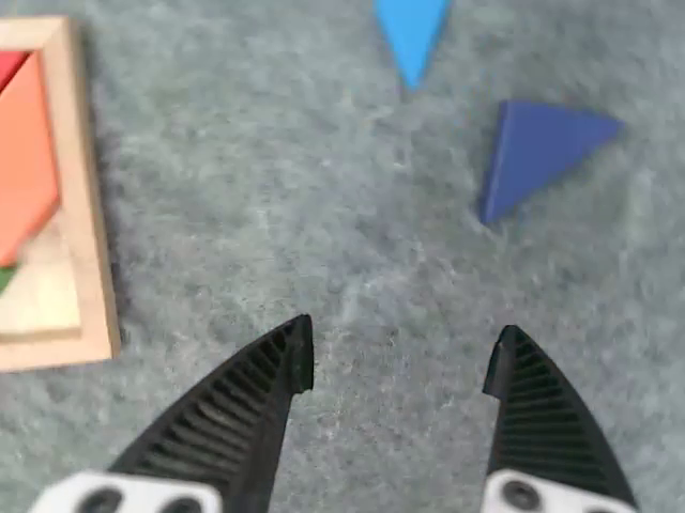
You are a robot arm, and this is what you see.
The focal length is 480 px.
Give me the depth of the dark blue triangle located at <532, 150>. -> 0.186 metres
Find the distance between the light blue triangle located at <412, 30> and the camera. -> 0.179 metres
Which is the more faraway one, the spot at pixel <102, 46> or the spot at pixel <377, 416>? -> The spot at pixel <377, 416>
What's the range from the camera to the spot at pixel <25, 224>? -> 0.176 metres
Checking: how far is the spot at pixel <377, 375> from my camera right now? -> 0.201 metres
